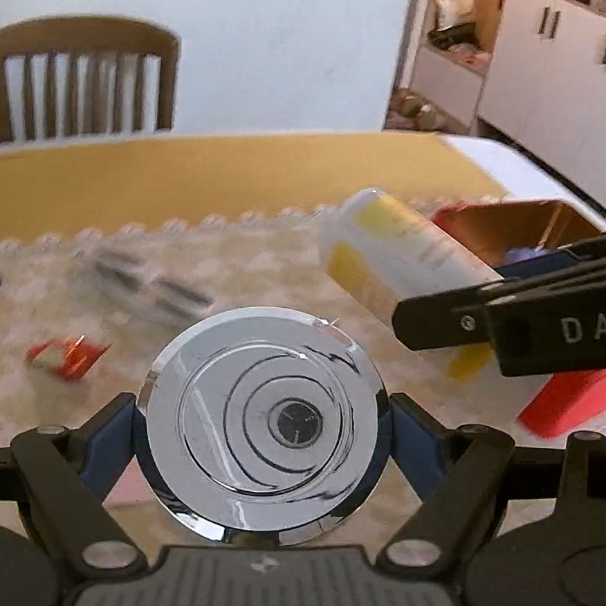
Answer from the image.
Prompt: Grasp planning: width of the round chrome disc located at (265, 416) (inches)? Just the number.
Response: 2.5

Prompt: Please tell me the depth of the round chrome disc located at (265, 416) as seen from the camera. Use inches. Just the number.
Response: 5.2

